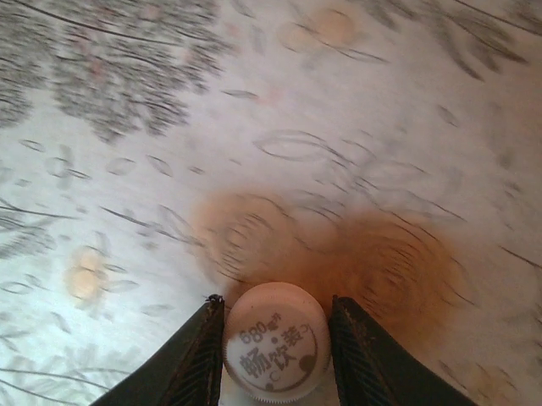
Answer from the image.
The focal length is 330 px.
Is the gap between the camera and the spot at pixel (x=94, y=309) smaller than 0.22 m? Yes.
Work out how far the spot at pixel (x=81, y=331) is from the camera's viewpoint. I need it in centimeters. Its depth is about 10.0 cm.
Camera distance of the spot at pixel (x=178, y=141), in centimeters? The camera is 9.9 cm from the spot at pixel (x=178, y=141).
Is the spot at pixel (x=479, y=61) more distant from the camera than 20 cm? No.
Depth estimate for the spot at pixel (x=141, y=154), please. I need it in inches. Looks like 3.9 in.
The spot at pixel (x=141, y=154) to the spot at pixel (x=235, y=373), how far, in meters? Looks like 0.068 m.
